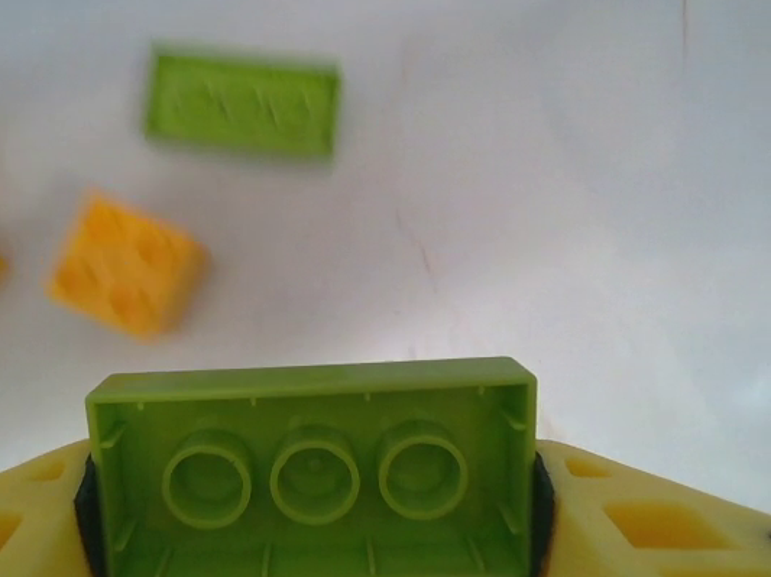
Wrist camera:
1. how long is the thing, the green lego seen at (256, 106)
roughly 0.062 metres
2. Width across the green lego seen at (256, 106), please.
roughly 0.031 metres
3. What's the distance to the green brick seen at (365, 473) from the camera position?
roughly 0.085 metres
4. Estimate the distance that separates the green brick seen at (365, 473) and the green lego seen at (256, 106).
roughly 0.140 metres
